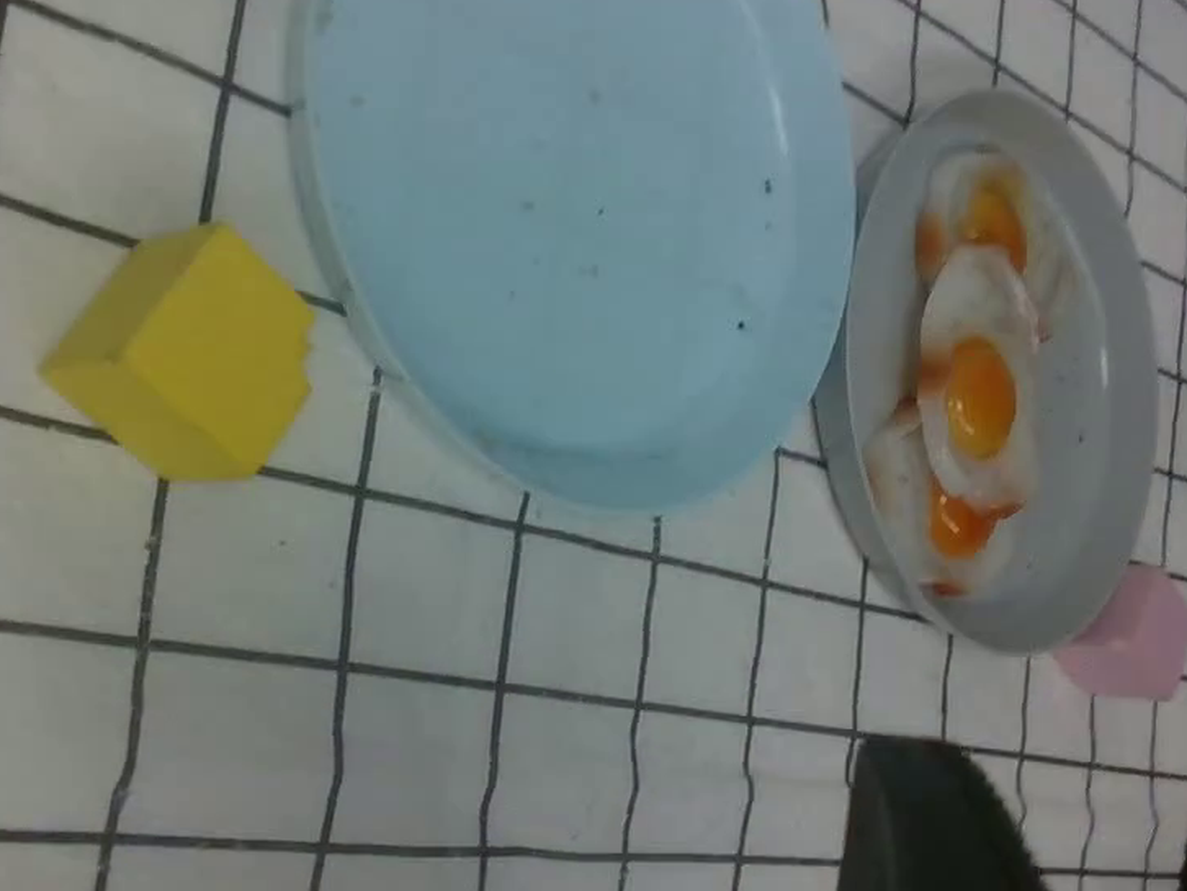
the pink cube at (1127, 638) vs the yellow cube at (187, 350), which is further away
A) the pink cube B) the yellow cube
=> A
